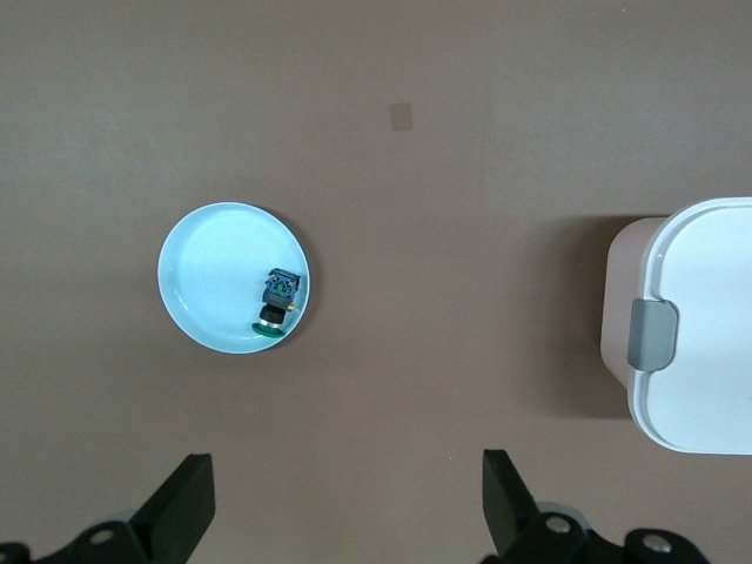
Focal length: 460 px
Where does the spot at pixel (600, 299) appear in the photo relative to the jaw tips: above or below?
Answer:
Above.
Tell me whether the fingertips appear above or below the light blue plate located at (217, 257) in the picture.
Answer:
Below.
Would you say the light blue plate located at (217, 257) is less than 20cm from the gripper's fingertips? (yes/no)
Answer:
No.
